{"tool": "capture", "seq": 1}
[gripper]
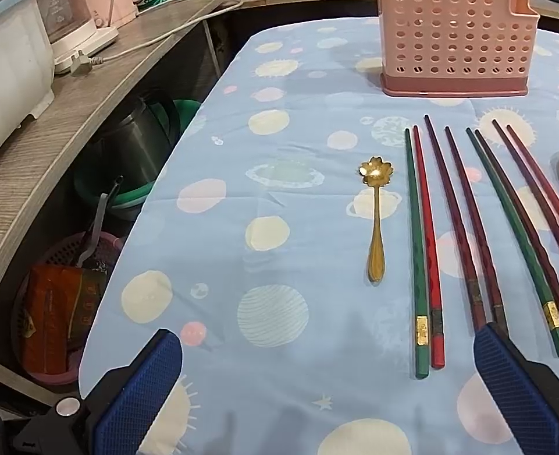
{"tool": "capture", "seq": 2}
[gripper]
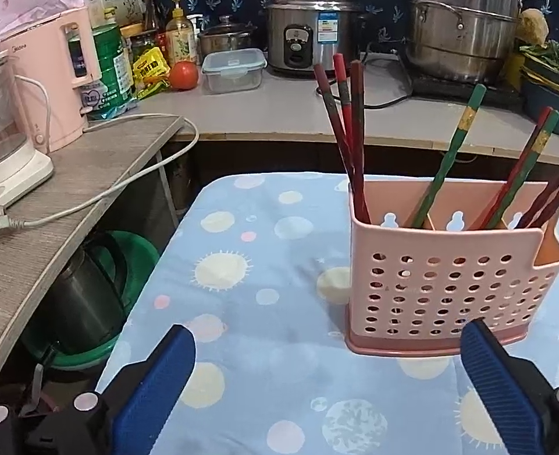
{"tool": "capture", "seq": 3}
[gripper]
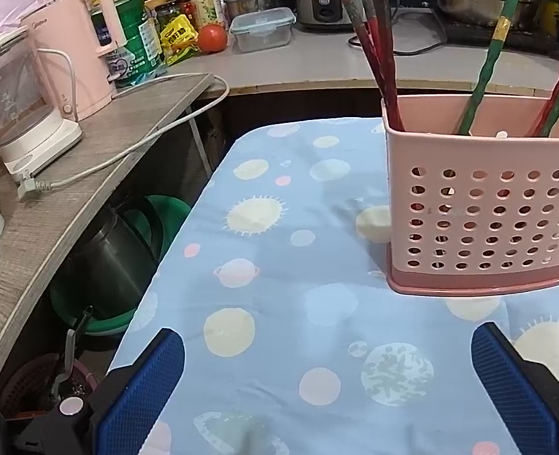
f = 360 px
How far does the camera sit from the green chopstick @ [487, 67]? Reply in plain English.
19.6 cm.

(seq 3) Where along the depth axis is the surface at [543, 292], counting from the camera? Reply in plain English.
Approximately 23.7 cm.

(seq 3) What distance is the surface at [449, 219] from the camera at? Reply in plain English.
Approximately 21.8 cm.

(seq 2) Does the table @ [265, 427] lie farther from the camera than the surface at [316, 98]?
No.

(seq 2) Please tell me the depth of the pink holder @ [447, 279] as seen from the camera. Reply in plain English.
Looks like 23.4 cm.

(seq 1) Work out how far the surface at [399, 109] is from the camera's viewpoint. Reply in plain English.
35.6 cm, roughly.

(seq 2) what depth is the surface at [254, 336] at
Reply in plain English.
I'd say 33.2 cm.

